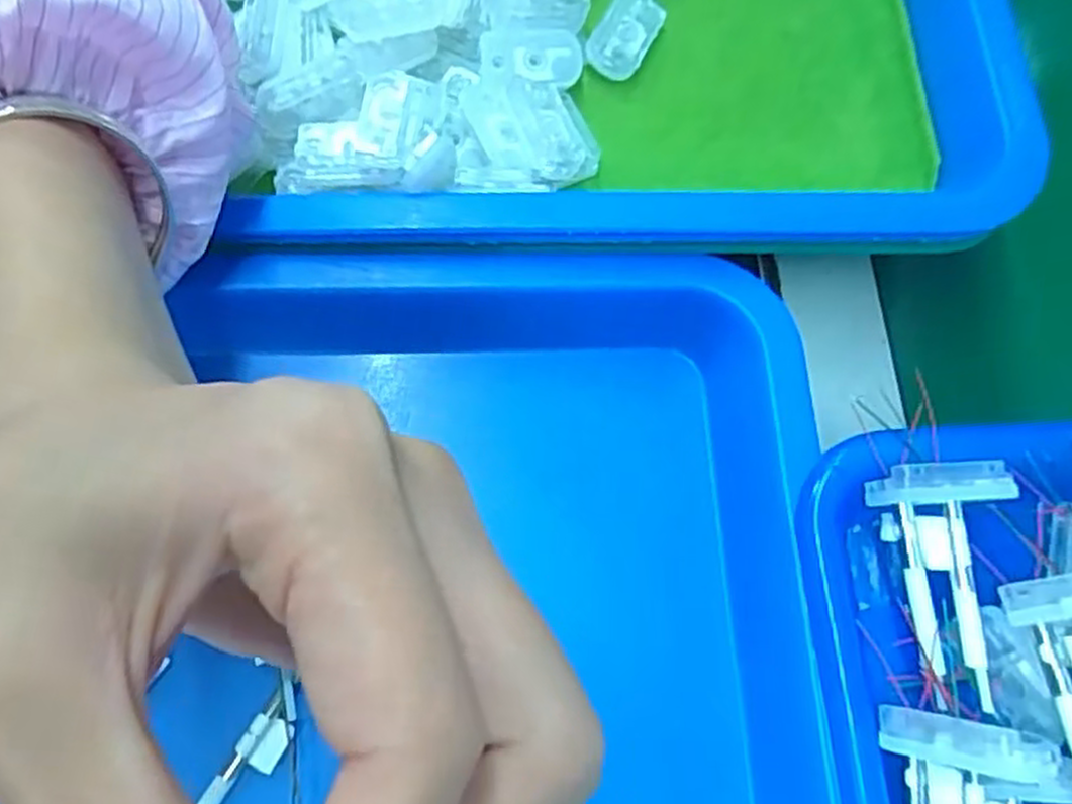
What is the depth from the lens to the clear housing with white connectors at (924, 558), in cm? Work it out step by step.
Opposite edges: (989, 460), (989, 715)
Physical span across the view: about 7.1 cm
Span in pixels = 715 - 460 = 255 px
Focal length: about 790 px
Distance = focal length * physical span / span in pixels = 790 * 7.1 / 255 = 22.0 cm
